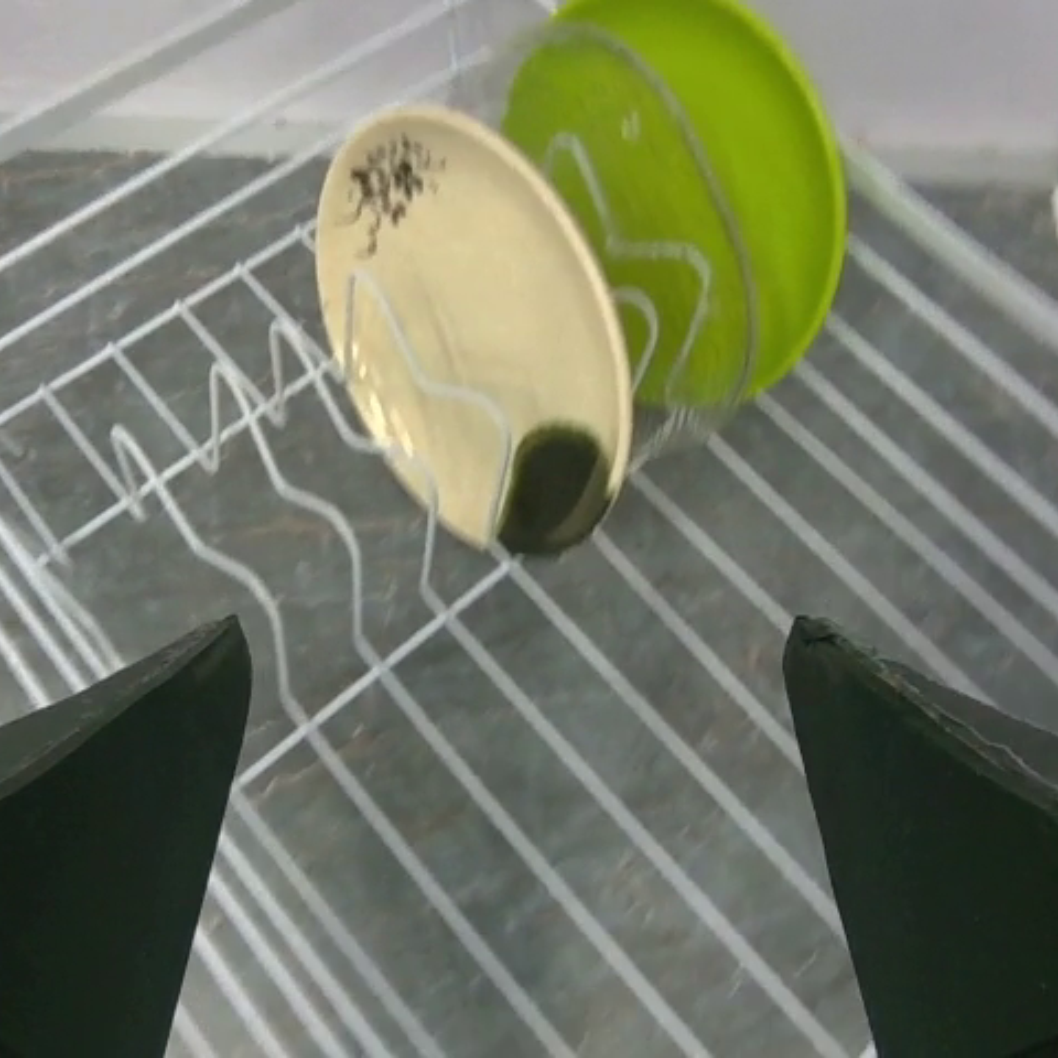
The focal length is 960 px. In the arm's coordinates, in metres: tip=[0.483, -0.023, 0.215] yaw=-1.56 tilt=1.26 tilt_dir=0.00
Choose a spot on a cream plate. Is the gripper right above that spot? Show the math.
Cream plate: at (501, 408)
Where the gripper would land: (506, 787)
Offset right in the picture: about -0.003 m
Offset up in the picture: about 0.114 m
Picture right, in the arm's axes = (cos(yaw), sin(yaw)) = (cos(-1.56), sin(-1.56)) = (0.011, -1.000)
Picture up, in the arm's axes = (-sin(yaw), cos(yaw)) = (1.000, 0.011)
Move = offset right * picture right + offset up * picture up = -0.003 * (0.011, -1.000) + 0.114 * (1.000, 0.011) = (0.114, 0.004) m
Target = tip + move = (0.483, -0.023) + (0.114, 0.004) = (0.597, -0.019) m
Distance to move = sqrt(0.114^2 + 0.004^2) = 0.114 m
Lined up (within 0.02 m)? 0.114 >= 0.02, so no
